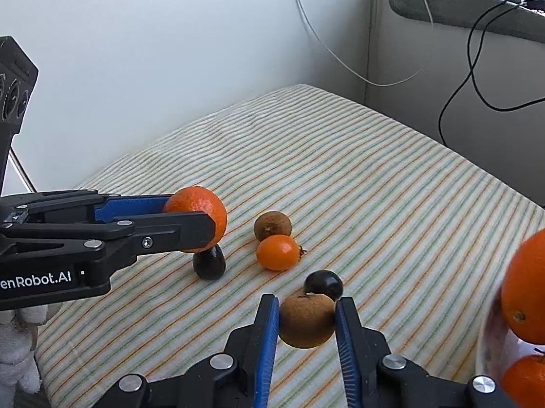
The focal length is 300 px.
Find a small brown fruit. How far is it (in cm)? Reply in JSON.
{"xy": [307, 318], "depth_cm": 11.4}
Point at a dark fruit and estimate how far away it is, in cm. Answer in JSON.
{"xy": [323, 281], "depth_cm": 17.5}
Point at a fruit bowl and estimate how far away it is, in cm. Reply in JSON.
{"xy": [494, 362], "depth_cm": 12.6}
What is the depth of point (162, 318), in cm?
17.5
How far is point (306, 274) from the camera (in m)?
0.199
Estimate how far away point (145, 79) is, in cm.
28.7
